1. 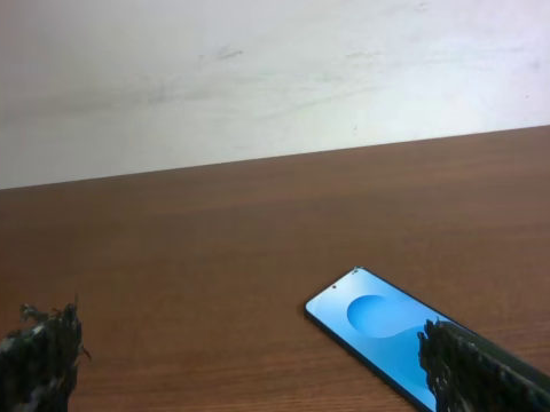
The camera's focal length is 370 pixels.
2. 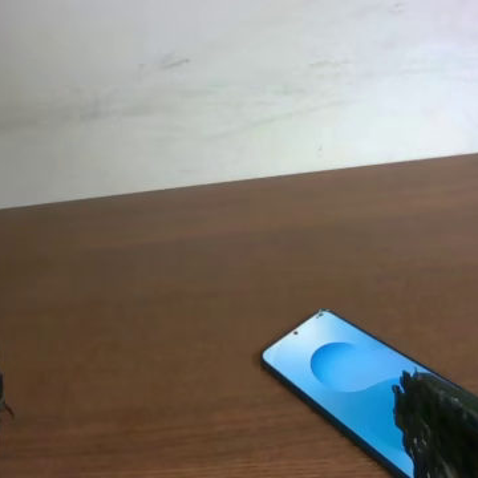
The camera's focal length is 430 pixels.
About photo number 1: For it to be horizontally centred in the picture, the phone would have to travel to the left.
